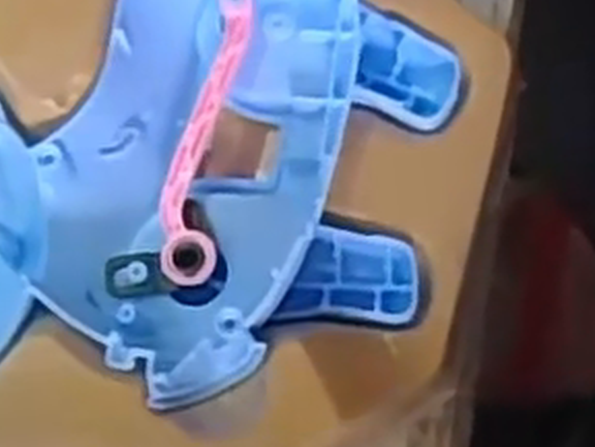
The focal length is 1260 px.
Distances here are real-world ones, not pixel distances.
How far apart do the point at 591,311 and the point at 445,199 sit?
651mm

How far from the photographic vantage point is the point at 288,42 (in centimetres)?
32.9

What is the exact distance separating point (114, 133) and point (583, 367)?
65.4cm

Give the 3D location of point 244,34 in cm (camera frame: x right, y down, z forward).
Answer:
(-1.4, -4.9, 32.6)

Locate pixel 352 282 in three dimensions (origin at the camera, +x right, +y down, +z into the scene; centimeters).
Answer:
(1.4, 1.5, 32.0)

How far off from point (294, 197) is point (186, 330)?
1.67 inches

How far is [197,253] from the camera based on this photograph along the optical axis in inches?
12.21

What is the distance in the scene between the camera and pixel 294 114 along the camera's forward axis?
330 millimetres

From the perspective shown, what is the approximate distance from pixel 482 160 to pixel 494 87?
2.0cm

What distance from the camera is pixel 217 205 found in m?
0.32

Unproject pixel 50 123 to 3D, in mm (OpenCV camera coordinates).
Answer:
(-61, -25, 310)

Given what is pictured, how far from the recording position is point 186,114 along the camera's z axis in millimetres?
331

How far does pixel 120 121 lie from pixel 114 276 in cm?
4.0

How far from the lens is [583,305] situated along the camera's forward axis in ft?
3.08

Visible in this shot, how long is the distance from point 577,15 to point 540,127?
0.05 m

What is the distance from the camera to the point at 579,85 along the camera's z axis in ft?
1.83

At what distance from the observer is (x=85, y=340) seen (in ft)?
0.96

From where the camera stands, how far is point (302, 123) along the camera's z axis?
330 mm
